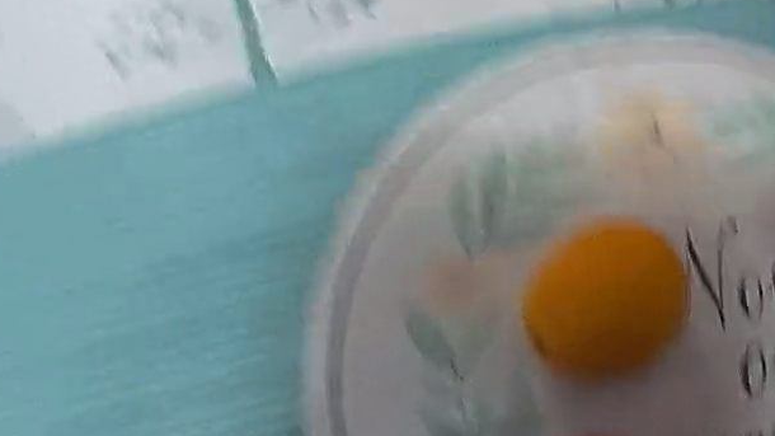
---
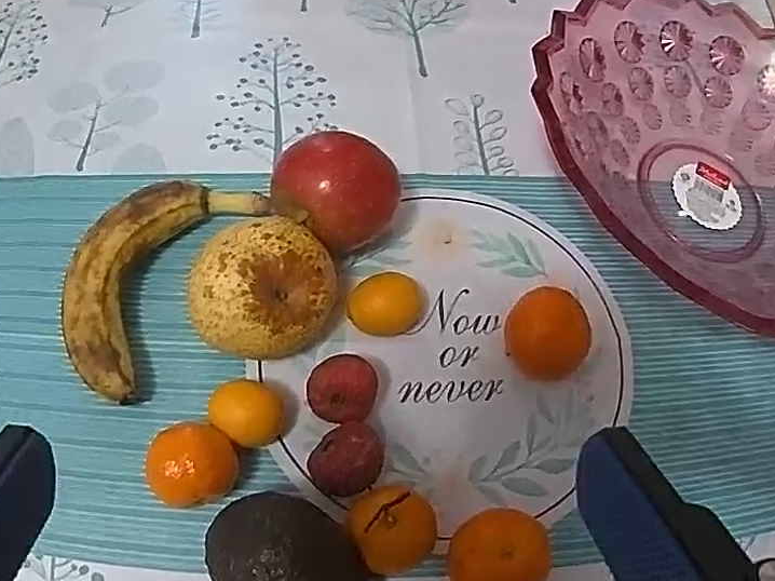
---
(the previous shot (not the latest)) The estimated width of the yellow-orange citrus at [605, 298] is 0.04 meters.
